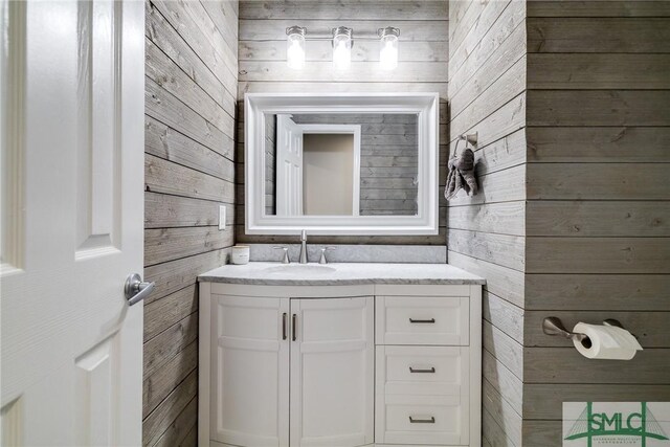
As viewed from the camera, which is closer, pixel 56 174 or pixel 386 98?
pixel 56 174

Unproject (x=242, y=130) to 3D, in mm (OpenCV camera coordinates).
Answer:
(-559, -562, 1990)

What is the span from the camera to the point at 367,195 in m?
2.00

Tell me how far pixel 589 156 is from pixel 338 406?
1.36m

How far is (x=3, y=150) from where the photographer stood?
0.47m

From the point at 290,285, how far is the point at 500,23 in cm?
134

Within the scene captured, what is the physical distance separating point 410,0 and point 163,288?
2.06 metres

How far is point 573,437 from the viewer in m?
1.13

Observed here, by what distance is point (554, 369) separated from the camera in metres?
1.12

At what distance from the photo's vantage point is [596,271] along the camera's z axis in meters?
1.10

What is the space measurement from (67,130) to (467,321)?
4.89 feet

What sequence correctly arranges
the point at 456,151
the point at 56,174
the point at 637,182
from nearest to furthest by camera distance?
1. the point at 56,174
2. the point at 637,182
3. the point at 456,151

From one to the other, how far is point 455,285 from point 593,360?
0.52m

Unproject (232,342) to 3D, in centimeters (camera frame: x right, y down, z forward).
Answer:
(-45, 52, 145)

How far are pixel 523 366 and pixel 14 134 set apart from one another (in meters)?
1.42

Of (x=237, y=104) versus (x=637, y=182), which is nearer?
(x=637, y=182)

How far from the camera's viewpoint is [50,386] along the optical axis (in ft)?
1.76

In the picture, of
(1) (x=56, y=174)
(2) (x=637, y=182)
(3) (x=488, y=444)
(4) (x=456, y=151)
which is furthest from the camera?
(4) (x=456, y=151)

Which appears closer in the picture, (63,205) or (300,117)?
(63,205)

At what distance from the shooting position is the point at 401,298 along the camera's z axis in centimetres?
147

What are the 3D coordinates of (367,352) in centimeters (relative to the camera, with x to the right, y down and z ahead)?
(15, 57, 146)

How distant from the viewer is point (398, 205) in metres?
2.00

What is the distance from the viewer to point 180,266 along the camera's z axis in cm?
129
